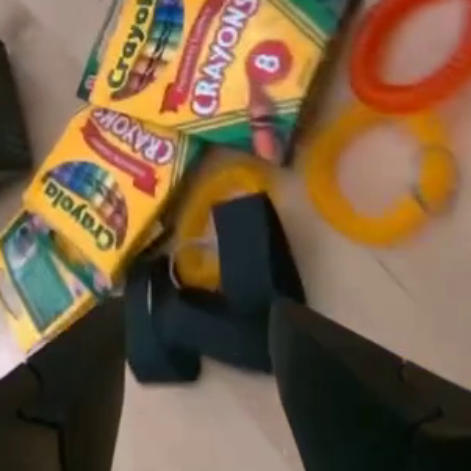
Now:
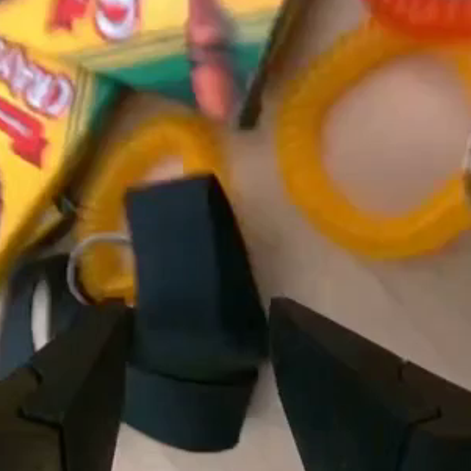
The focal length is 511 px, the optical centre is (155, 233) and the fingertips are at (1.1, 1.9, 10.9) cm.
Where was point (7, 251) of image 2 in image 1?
[130, 251]
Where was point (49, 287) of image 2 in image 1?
[151, 280]
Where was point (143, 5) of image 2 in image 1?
[221, 96]
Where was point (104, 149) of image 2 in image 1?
[193, 184]
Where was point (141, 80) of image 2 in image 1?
[220, 139]
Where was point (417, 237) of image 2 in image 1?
[394, 230]
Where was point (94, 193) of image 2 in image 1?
[187, 212]
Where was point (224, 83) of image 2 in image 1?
[272, 139]
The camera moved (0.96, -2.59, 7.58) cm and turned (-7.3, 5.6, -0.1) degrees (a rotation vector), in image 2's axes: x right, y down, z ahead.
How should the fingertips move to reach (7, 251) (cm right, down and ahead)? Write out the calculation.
Match in image 1: (130, 251)
Lens distortion: small
Without the rotation = (130, 251) rotated by (7.3, -5.6, 0.1) degrees = (79, 185)
Disparity in x = 79 - 7 = 72 px
Pixels from centre = 79 - 155 = -76 px
Depth = (focal length * move right - pixels from centre * move ahead) / disparity = (511 * 0.96 - (-76) * 7.58) / 72 = (490.56 - (-576.08)) / 72 = 1066.64 / 72 = 14.8 cm
Right of the camera = (x - centre x) * depth / focal length = (7 - 155) * 14.8 / 511 = -4.3 cm
Down from the camera = (y - centre y) * depth / focal length = (251 - 233) * 14.8 / 511 = 0.5 cm
Offset = (right, down, depth) - fingertips = (-4.3, 0.5, 14.8) - (1.1, 1.9, 10.9) = (-5.4, -1.4, 3.9) cm
Between the fingers? no
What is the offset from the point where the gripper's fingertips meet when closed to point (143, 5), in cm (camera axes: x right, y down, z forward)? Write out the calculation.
Match in image 1: (221, 96)
Lens distortion: small
Without the rotation = (221, 96) rotated by (7.3, -5.6, 0.1) degrees = (173, 25)
Disparity in x = 173 - 143 = 30 px
Pixels from centre = 173 - 155 = 18 px
Depth = (focal length * move right - pixels from centre * move ahead) / disparity = (511 * 0.96 - 18 * 7.58) / 30 = (490.56 - 136.44) / 30 = 354.12 / 30 = 11.8 cm
Right of the camera = (x - centre x) * depth / focal length = (143 - 155) * 11.8 / 511 = -0.3 cm
Down from the camera = (y - centre y) * depth / focal length = (5 - 233) * 11.8 / 511 = -5.3 cm
Offset = (right, down, depth) - fingertips = (-0.3, -5.3, 11.8) - (1.1, 1.9, 10.9) = (-1.4, -7.2, 0.9) cm
Between the fingers? no
